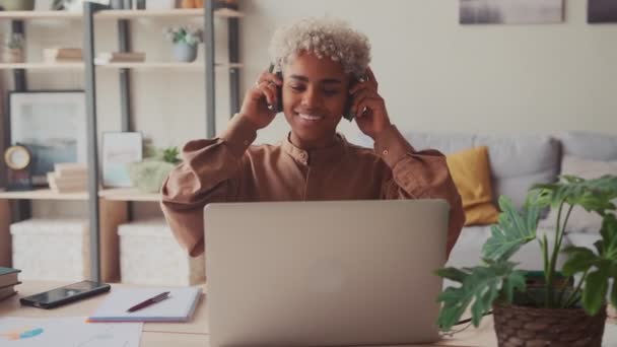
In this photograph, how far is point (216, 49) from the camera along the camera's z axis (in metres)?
3.93

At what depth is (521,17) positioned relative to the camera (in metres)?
3.65

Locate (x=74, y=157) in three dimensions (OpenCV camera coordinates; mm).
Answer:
(-1363, -92, 4035)

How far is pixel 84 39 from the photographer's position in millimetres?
3527

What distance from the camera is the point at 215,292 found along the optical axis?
1.08 m

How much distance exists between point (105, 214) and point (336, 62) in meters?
2.53

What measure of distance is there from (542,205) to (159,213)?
3.30 m

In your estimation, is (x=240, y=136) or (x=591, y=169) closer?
(x=240, y=136)

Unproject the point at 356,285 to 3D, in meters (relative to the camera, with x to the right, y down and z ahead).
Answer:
(0.08, 0.18, 1.08)

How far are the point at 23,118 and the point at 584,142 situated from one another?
309 cm

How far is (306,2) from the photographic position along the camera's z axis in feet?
12.6

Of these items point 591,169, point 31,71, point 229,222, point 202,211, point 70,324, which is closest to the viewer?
point 229,222

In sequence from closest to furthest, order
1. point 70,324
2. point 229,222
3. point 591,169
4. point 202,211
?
point 229,222
point 70,324
point 202,211
point 591,169

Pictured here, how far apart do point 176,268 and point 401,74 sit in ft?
5.25

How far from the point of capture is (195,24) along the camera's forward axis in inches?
154

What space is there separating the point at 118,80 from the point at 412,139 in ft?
5.72

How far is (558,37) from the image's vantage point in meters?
3.64

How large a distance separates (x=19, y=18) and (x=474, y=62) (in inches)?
100

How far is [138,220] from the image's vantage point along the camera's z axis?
3963 millimetres

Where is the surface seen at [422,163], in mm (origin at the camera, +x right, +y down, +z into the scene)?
(263, -22, 1594)

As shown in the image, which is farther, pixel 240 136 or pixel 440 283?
pixel 240 136

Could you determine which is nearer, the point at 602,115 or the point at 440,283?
the point at 440,283

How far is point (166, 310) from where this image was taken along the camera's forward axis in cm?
138
